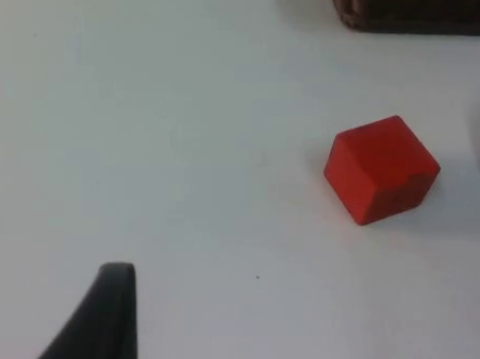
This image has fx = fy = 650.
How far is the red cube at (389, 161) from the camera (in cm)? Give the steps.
Actual size ≈ 6.5 cm
Edge pixels: (338, 196), (420, 142)
Apparent size = √((420 - 338)² + (196 - 142)²) = 98 px
Distance from the camera = focal length · actual size / apparent size = 650 · 6.5 / 98 = 43.1 cm
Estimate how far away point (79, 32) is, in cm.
58.0
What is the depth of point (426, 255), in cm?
43.8
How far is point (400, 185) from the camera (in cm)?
42.1
